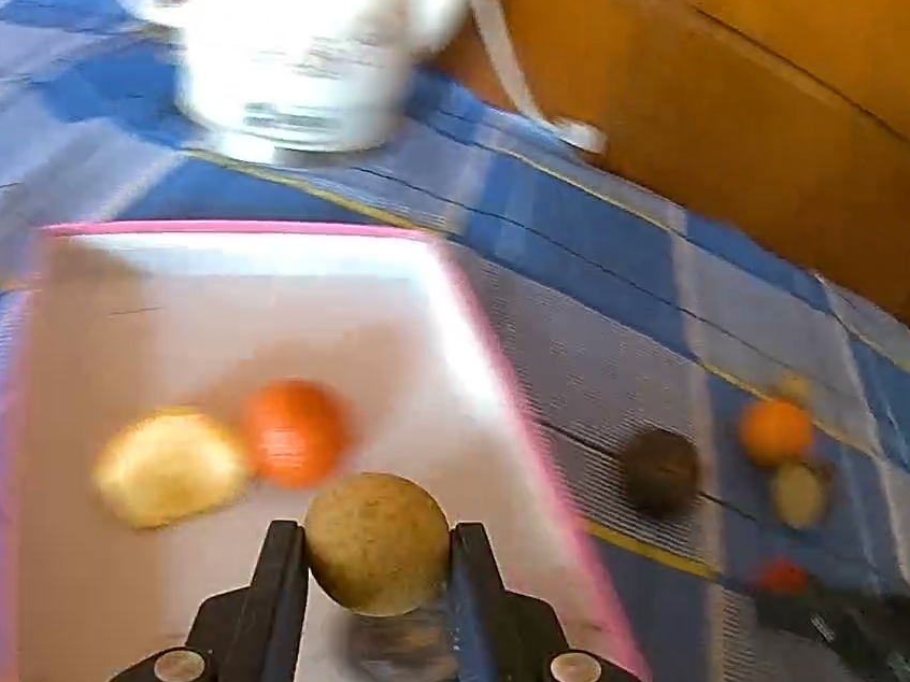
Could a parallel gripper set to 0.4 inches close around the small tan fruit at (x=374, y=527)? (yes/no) No.
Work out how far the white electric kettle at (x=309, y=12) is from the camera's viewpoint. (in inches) From the viewpoint of this photo, the white electric kettle at (x=309, y=12) is 13.3 inches away.
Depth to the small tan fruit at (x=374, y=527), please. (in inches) From the viewpoint of this photo, the small tan fruit at (x=374, y=527) is 4.4 inches away.
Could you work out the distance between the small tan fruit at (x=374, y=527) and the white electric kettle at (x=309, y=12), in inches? The small tan fruit at (x=374, y=527) and the white electric kettle at (x=309, y=12) sit about 12.8 inches from each other.
